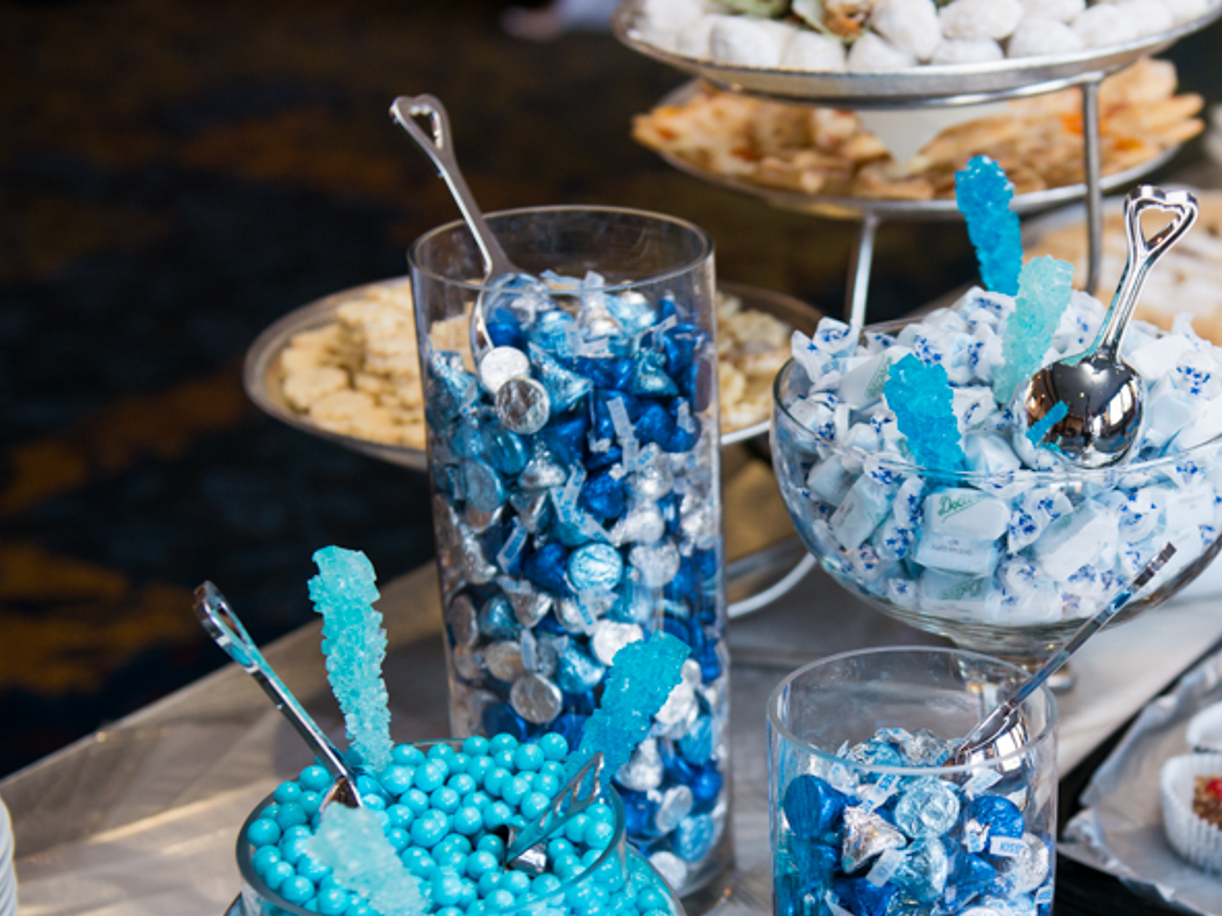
**distance from camera to the rock candy on stick at column 354, row 648? Round it. Write numbers in words.**
Ninety-six centimetres.

**What is the depth value of the silver serving spoon at column 495, row 267? Round it. Write numbers in words.**
One hundred fourteen centimetres.

**Is the glass candy jar at column 584, row 493 nearer than 60 centimetres to the camera or not?**
No.

**Is the spot at pixel column 1014, row 34 further away from the camera than the spot at pixel column 522, row 371?**
Yes.

